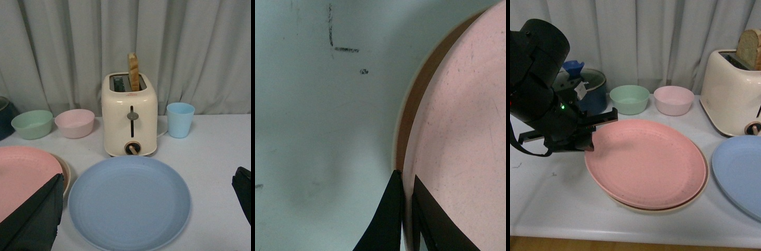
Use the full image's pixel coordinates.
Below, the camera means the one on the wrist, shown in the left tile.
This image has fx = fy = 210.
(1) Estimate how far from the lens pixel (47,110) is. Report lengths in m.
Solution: I'd estimate 0.704 m.
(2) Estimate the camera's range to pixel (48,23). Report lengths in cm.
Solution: It's roughly 55.4 cm from the lens.
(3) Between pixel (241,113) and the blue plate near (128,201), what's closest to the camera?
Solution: The blue plate near (128,201), I think.
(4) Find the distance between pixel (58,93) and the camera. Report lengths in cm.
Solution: Roughly 67.1 cm.
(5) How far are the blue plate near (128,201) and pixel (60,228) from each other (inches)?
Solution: Looks like 5.2 in.
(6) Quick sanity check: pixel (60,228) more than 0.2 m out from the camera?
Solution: yes
